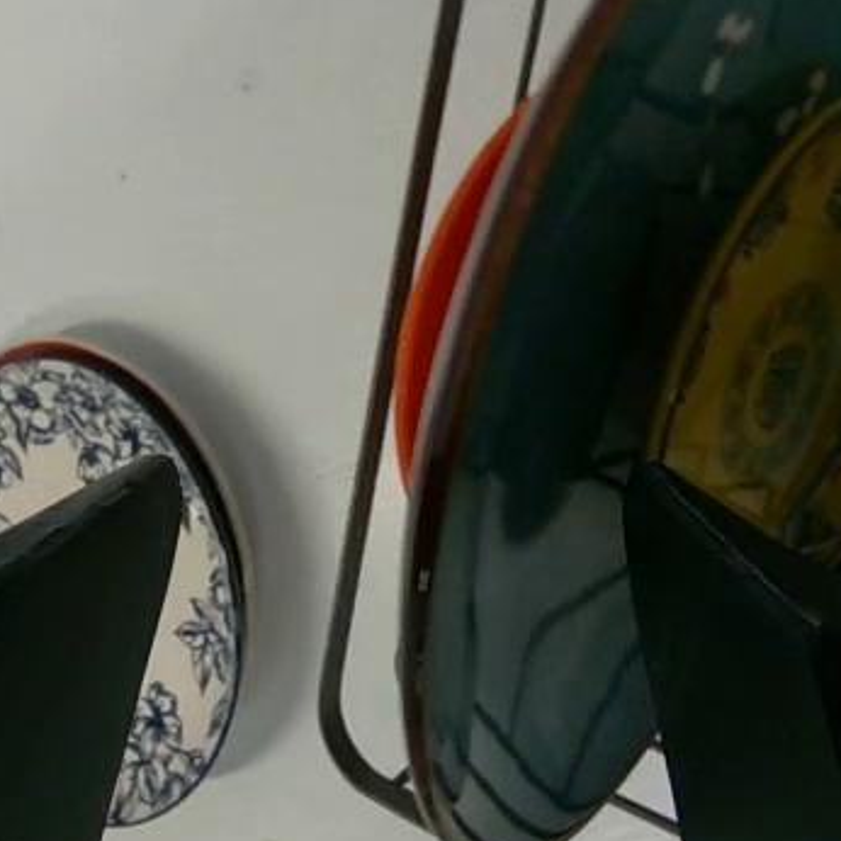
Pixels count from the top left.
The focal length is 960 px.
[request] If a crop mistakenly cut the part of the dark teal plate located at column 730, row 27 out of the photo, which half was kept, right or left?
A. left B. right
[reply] A
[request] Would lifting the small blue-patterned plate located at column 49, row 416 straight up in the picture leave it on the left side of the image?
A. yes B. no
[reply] A
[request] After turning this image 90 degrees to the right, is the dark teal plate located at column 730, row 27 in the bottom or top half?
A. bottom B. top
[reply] A
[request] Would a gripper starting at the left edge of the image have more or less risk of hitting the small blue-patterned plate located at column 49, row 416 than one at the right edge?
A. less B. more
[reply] B
